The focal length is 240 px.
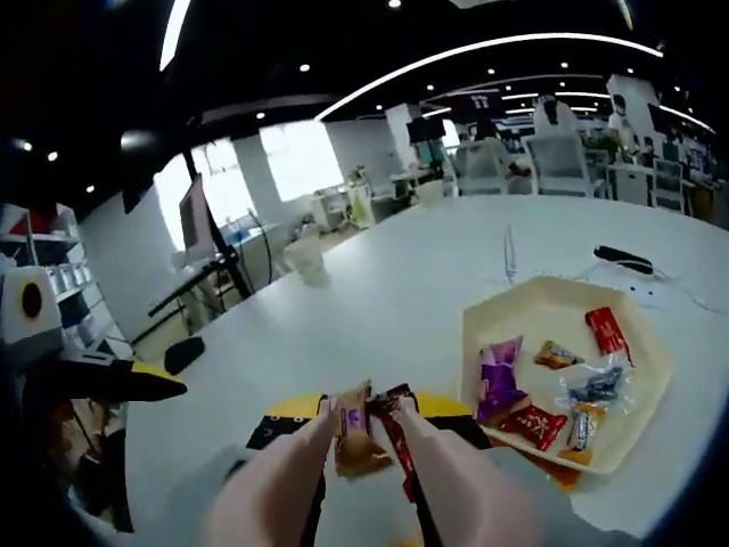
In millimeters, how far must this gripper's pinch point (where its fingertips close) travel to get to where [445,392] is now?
85

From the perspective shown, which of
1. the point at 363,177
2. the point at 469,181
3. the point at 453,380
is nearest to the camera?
the point at 453,380

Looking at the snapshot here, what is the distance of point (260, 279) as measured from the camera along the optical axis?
2100 mm

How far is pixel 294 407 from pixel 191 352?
1.282ft

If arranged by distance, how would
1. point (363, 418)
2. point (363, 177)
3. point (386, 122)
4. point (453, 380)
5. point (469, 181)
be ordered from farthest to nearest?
point (386, 122) > point (363, 177) > point (469, 181) > point (453, 380) > point (363, 418)

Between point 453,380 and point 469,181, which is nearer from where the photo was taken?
point 453,380

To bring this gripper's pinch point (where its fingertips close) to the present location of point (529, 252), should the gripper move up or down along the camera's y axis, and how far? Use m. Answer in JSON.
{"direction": "up", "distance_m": 0.106}

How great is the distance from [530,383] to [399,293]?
0.763 feet

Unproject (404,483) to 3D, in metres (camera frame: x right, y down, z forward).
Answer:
(0.024, 0.134, 0.118)

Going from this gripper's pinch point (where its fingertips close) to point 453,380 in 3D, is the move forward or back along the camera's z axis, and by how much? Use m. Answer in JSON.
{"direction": "forward", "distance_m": 0.063}

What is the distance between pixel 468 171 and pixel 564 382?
1958 mm

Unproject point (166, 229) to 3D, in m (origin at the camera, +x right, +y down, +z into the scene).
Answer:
(-3.338, -0.871, 2.875)

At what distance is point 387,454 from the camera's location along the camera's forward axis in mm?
138

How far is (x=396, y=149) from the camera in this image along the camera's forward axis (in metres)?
5.808

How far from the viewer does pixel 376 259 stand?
0.502 m

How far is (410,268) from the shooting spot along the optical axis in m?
0.417

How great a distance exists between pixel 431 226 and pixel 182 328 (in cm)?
351.0

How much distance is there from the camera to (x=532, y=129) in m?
4.364

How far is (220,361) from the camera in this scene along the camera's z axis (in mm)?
313

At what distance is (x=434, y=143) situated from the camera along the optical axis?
3.269 meters

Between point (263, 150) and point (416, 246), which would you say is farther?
point (263, 150)

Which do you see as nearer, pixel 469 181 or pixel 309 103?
pixel 469 181

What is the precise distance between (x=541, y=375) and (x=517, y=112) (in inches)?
293.98

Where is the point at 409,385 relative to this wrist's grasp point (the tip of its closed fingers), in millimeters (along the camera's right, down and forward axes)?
(25, 38, 74)

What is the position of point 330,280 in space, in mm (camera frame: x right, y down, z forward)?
(-75, -3, 470)

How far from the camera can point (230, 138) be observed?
3502 mm

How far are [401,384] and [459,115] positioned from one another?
2676 millimetres
